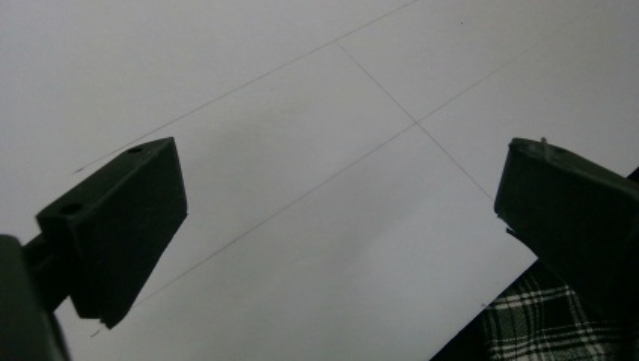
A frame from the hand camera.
Identify the one closer to the camera: pixel [98, 45] or pixel [573, 251]. Tell me briefly.
Looking at pixel [98, 45] and pixel [573, 251], what sits nearer the lens is pixel [573, 251].
Where in the image do you see a plaid sleeve, and how far from the camera (in centimeters)?
[541, 322], 21.7 cm
